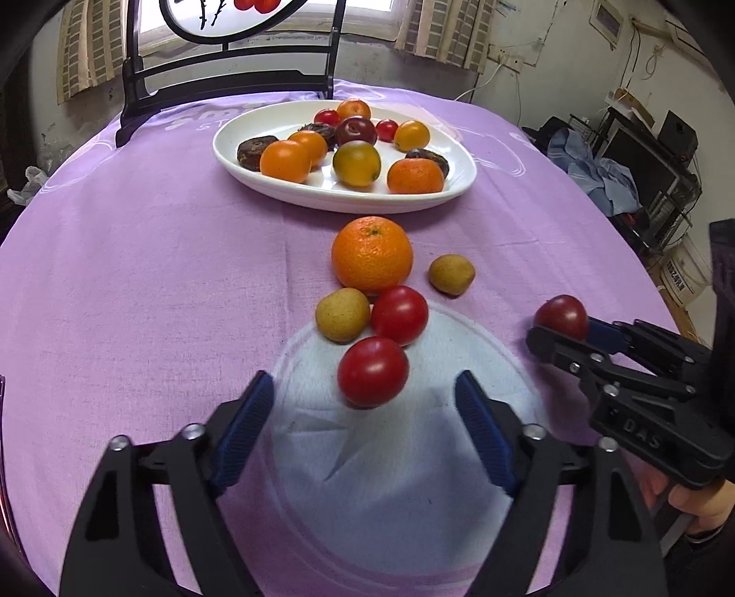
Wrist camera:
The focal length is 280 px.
The camera is separated from the red tomato @ (372, 370) by 11.2 cm.
The camera is separated from the surface at (479, 134) by 38.3 cm.
From the surface at (370, 315) to the red tomato @ (372, 370) it is 3.6 cm.
Seen from the camera, the surface at (370, 315) lies at a depth of 14.1 cm.
